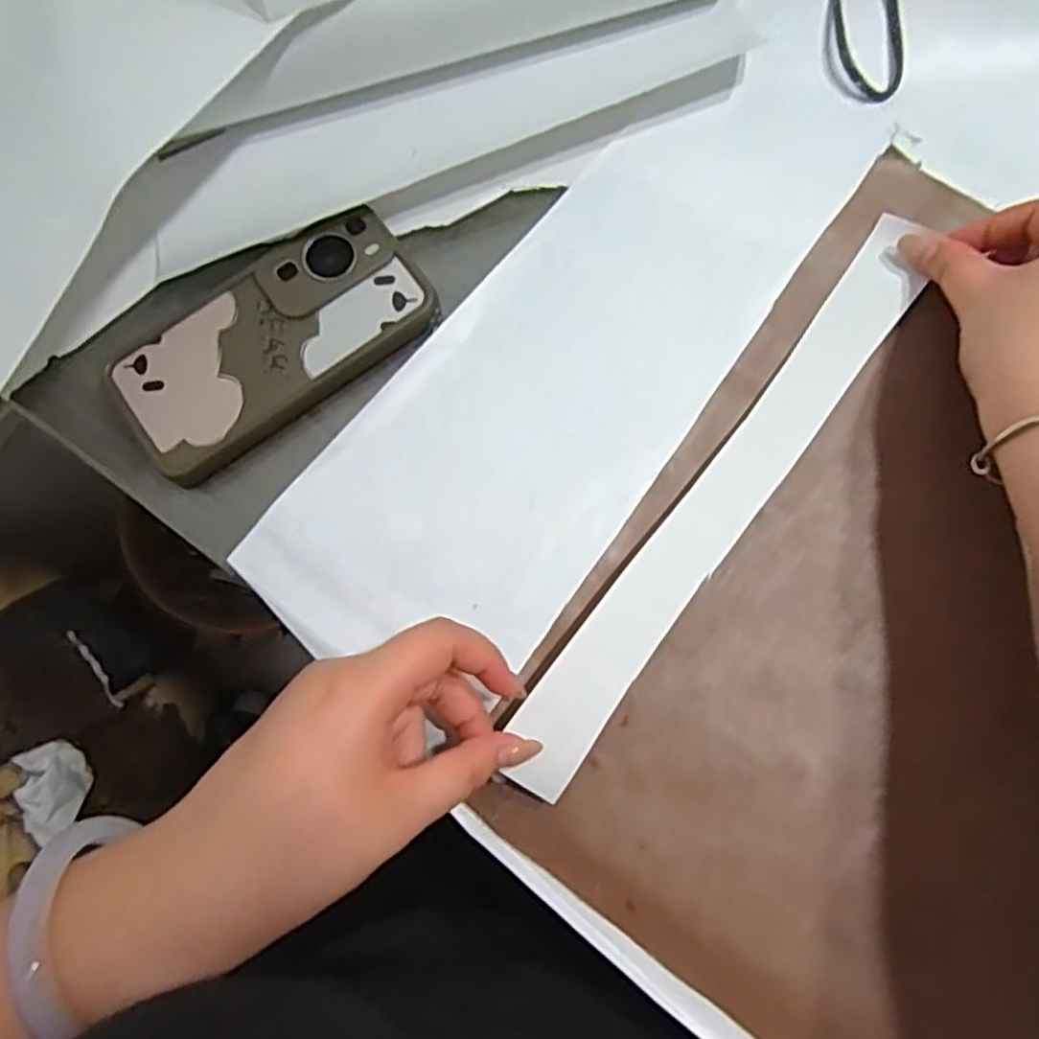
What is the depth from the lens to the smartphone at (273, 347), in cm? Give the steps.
Edges: (138, 431), (402, 254)
True size across the view ≈ 16.1 cm
Size in the image = sqrt((402 - 138)^2 + (431 - 254)^2) = 318 px
Focal length ≈ 760 px
Depth = focal length * true size / size in the image = 760 * 16.1 / 318 = 38.5 cm
